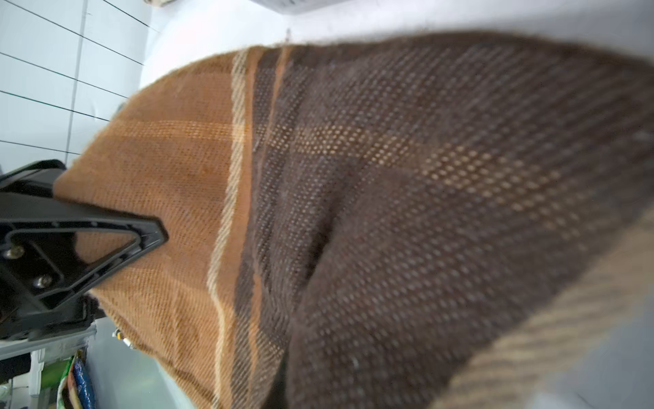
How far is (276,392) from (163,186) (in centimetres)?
14.2

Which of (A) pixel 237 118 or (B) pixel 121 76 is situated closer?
(A) pixel 237 118

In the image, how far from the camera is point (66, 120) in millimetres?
509

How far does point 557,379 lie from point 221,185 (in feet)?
0.62

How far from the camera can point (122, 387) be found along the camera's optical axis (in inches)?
17.28

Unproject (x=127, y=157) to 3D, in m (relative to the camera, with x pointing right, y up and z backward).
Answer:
(-0.131, 0.029, -0.156)

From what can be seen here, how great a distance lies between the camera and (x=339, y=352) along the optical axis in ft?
0.24

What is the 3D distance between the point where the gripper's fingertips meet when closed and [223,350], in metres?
0.10

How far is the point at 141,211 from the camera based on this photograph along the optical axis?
0.508 feet

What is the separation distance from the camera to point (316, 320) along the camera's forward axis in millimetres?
78

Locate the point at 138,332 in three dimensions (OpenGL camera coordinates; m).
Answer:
(-0.143, -0.094, -0.179)

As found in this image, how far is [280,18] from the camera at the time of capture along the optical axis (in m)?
0.22

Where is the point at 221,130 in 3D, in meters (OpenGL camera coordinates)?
(-0.061, 0.043, -0.143)

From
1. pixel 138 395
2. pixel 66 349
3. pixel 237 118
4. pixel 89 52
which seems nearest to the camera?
pixel 237 118

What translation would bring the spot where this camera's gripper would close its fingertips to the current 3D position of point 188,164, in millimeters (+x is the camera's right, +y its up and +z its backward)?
(-87, 75, -55)

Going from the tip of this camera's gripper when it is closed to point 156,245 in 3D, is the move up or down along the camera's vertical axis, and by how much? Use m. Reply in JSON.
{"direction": "up", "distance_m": 0.025}

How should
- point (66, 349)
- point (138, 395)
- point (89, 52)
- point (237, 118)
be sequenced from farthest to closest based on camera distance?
1. point (66, 349)
2. point (89, 52)
3. point (138, 395)
4. point (237, 118)

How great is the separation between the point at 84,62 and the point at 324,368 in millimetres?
746

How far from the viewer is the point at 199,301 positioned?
0.516 feet

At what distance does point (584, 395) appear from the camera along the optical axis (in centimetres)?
9.4

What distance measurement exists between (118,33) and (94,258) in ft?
2.00

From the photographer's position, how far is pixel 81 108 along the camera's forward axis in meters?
0.52

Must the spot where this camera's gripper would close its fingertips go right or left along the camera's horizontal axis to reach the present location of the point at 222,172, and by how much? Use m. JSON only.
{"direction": "left", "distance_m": 0.062}

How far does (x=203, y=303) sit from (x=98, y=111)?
640 mm

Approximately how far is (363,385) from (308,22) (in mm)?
230

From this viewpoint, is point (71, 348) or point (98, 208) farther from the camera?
point (71, 348)

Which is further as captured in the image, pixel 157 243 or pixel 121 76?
pixel 121 76
